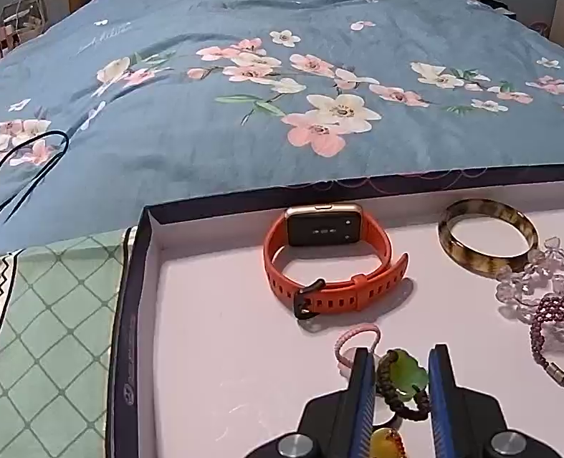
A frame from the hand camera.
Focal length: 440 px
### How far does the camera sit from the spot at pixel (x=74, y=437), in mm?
Somewhere near 168 mm.

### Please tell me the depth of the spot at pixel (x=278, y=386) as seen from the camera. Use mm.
I'd say 183 mm.

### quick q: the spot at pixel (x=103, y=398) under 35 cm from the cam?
Yes.

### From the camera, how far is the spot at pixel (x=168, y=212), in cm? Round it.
Roughly 25 cm.

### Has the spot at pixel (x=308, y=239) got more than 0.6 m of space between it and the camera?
No.

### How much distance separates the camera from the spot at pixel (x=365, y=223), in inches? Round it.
9 in or so.

